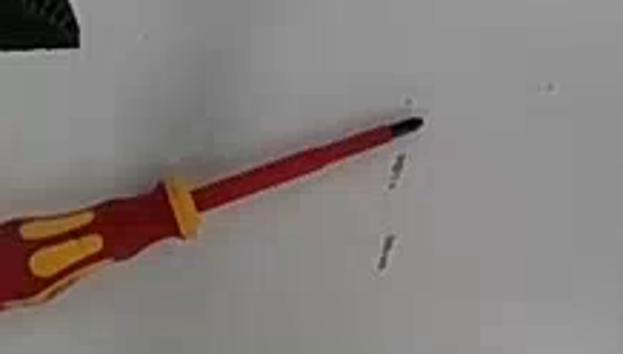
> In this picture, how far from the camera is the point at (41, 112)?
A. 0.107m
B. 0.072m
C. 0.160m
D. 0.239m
D
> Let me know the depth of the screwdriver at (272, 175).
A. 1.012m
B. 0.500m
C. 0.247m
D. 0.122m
C
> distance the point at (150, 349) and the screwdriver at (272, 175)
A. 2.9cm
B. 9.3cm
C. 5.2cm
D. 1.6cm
B
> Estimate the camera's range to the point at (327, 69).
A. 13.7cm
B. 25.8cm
B
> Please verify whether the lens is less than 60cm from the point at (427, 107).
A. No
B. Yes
B
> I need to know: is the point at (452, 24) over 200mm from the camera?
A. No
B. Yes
B
